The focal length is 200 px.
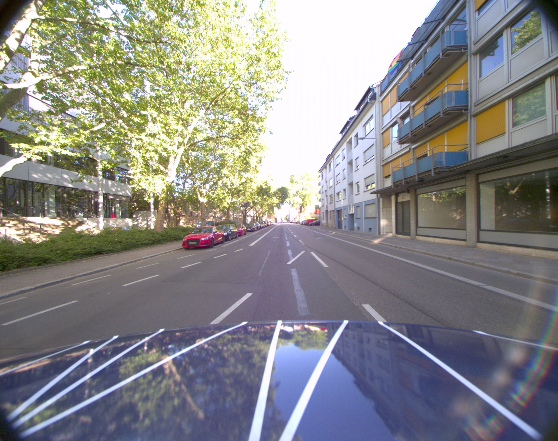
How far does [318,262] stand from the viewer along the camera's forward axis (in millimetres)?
7694

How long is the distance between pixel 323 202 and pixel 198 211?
35315 mm

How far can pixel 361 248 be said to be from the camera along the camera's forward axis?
1124 cm

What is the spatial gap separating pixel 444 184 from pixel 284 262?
385 inches

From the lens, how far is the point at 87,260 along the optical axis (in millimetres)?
8831

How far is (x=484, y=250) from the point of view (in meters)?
8.50

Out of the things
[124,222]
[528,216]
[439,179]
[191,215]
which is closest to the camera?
[439,179]

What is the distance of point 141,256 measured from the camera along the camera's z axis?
10.2 meters

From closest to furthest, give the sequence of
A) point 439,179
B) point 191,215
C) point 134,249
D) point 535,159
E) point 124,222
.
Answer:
1. point 535,159
2. point 439,179
3. point 134,249
4. point 124,222
5. point 191,215

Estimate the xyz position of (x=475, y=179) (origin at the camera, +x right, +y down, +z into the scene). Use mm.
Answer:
(8800, -1936, 8804)

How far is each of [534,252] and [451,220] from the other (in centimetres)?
653

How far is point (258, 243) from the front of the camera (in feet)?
49.0

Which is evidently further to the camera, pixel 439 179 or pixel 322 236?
pixel 322 236

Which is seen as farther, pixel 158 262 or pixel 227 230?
pixel 227 230

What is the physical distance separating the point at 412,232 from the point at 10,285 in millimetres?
18330

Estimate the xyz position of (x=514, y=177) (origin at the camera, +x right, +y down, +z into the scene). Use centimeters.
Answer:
(883, -171, 737)

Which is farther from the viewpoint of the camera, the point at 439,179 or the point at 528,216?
the point at 528,216

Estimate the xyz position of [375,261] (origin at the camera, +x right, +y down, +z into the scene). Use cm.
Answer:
(381, 155, 779)

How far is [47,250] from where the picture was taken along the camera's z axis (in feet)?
27.0

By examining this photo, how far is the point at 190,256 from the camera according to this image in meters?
10.3

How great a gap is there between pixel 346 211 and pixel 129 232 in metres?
24.1

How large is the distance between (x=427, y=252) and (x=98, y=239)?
16.9 meters

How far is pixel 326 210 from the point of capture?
4008 cm
